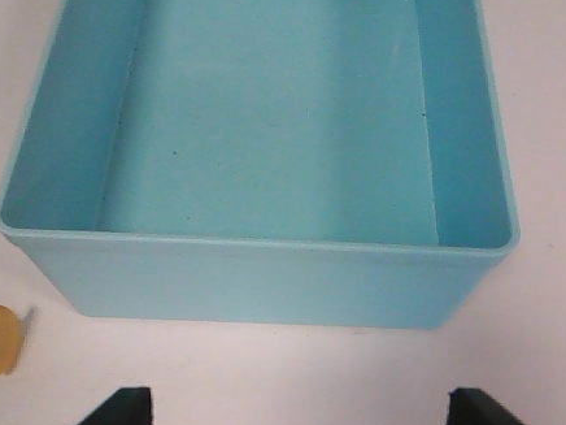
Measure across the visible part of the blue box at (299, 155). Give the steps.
Physical size ≈ 23.5 cm
Endpoints: (16, 155), (504, 155)
Size in pixels = 504 − 16 = 488 px
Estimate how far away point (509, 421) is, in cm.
10.0
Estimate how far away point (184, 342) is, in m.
0.373
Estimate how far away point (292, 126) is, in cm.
44.4
